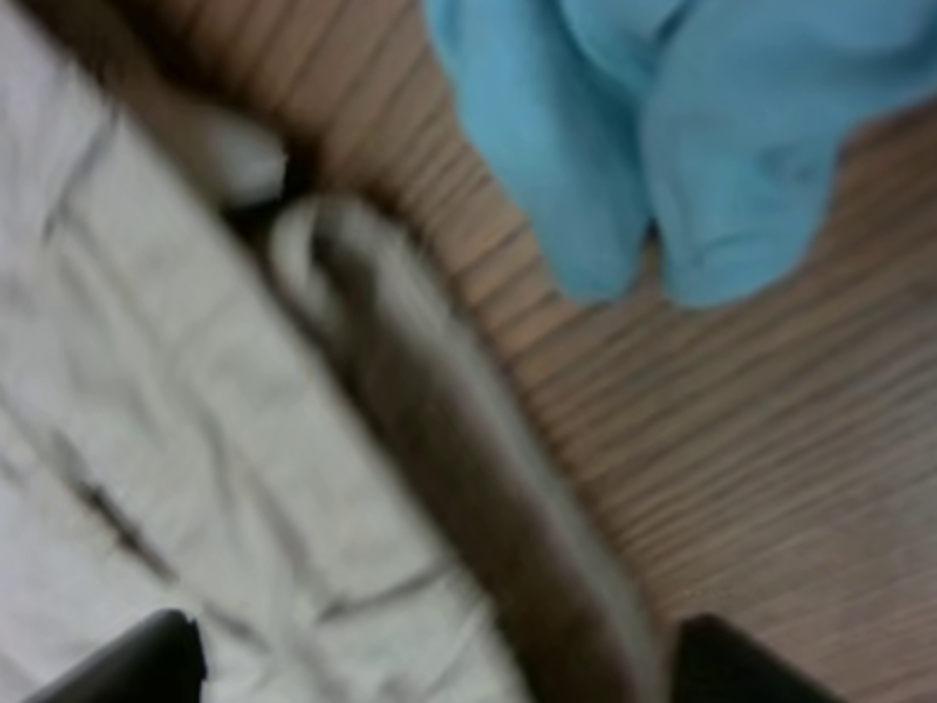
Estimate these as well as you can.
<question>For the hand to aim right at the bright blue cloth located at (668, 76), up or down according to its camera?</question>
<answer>Up.</answer>
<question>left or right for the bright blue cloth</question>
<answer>Right.</answer>
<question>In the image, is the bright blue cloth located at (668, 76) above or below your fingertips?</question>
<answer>Above.</answer>
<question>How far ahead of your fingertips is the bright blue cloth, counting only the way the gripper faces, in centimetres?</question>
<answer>7.7cm.</answer>
